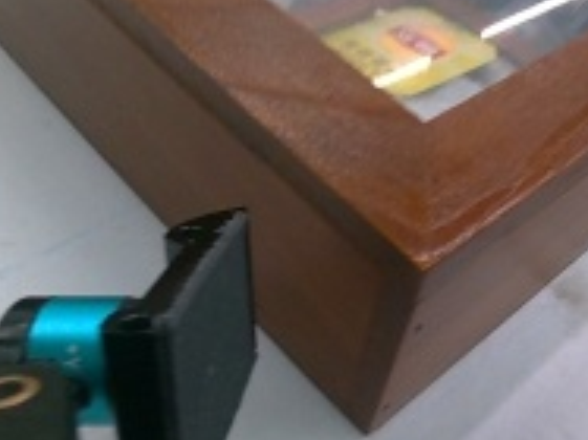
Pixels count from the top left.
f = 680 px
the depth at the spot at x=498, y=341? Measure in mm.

around 159 millimeters

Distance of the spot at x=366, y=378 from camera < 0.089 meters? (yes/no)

no

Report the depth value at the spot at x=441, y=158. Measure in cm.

around 11.4 centimeters

